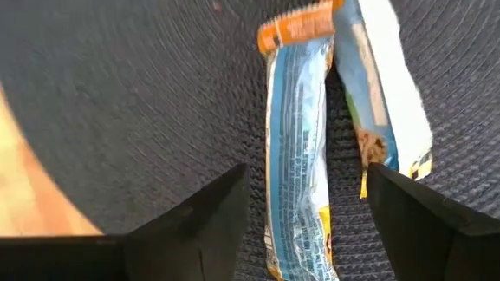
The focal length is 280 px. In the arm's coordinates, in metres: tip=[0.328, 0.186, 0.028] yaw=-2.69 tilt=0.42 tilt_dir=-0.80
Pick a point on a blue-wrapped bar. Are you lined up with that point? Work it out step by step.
Blue-wrapped bar: at (298, 142)
Going straight down, the gripper lands at: (308, 171)
Error right in the picture ≈ -0.003 m
Error up in the picture ≈ 0.012 m
Picture right, in the arm's axes = (cos(yaw), sin(yaw)) = (cos(-2.69), sin(-2.69)) = (-0.900, -0.436)
Picture up, in the arm's axes = (-sin(yaw), cos(yaw)) = (0.436, -0.900)
Move = error right * picture right + error up * picture up = -0.003 * (-0.900, -0.436) + 0.012 * (0.436, -0.900) = (0.008, -0.009) m
Target = tip + move = (0.328, 0.186) + (0.008, -0.009) = (0.336, 0.177) m
Distance to move = sqrt(0.008^2 + (-0.009)^2) = 0.012 m
Lined up (within 0.02 m)? 0.012 < 0.02, so yes
